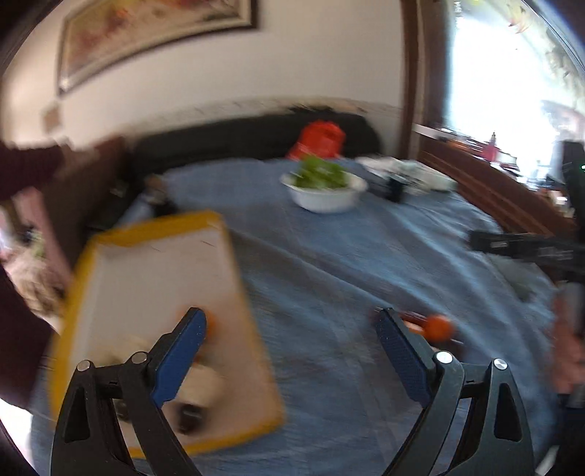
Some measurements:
* **nearer of the surface at 479,198 and the surface at 197,305:** The surface at 197,305.
* **depth reading for the surface at 410,368:** 6.9 centimetres.
* **spatial distance the surface at 410,368 to the surface at 400,85:** 217.0 centimetres.
* **the surface at 400,85/the surface at 433,120 farther from lens:** The surface at 400,85.
